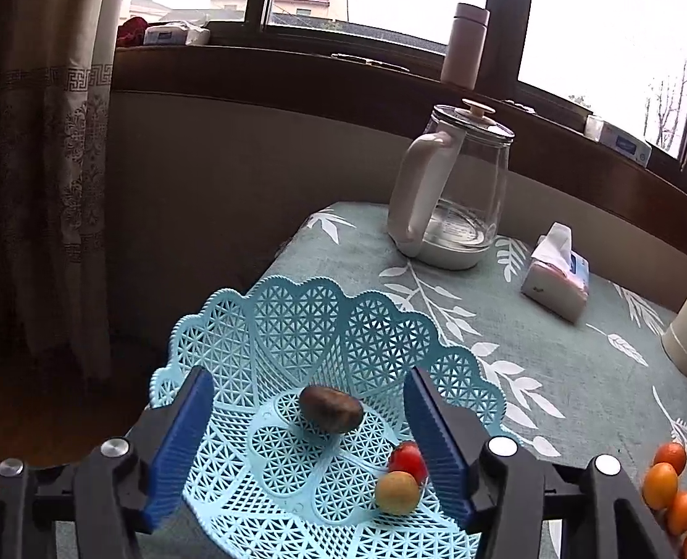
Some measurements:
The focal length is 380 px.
- In three-dimensional space, how far apart are the spot at 537,417 and the spot at 333,404? Tell me briefly.
- About 19.6 centimetres.
- In three-dimensional space, how far apart are the spot at 191,392 and the spot at 180,520? Tell me briefly.
- About 11.7 centimetres.
- In three-dimensional space, how far apart are the spot at 545,383 and the spot at 486,128? Tell me briefly.
- About 28.3 centimetres.
- What's the distance from my viewpoint to the spot at 180,520? Tell me briefly.
- The camera is 15.3 centimetres from the spot at 180,520.
- Is it the spot at 486,128 or the spot at 537,417 that's closer to the camera? Tell me briefly.
- Closer: the spot at 537,417
- Which of the spot at 443,126 or the spot at 545,383 is the shorter distance from the camera? Tell me briefly.
- I'd say the spot at 545,383.
- Quick one: the spot at 191,392 nearer the lens than the spot at 333,404?
- yes
